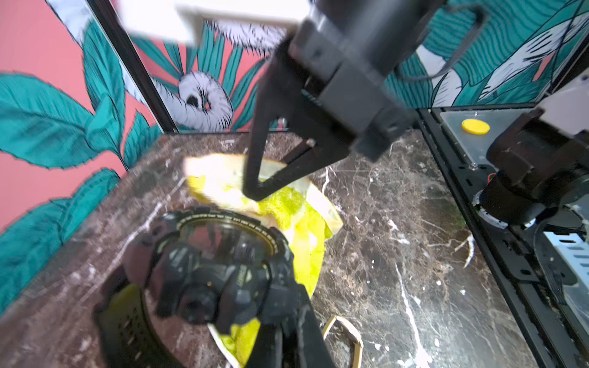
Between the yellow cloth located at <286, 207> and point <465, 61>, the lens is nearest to the yellow cloth located at <286, 207>.
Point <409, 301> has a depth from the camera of 26.5 centimeters.
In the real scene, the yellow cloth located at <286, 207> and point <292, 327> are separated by 9.2 centimeters, point to point.
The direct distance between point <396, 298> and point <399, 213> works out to 13.0 centimeters.
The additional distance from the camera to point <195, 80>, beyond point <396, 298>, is 30.9 centimeters.
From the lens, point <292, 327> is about 6.9 centimeters away.
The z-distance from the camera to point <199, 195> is 14.4 centimeters.
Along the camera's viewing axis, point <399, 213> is 35.0 centimeters out.
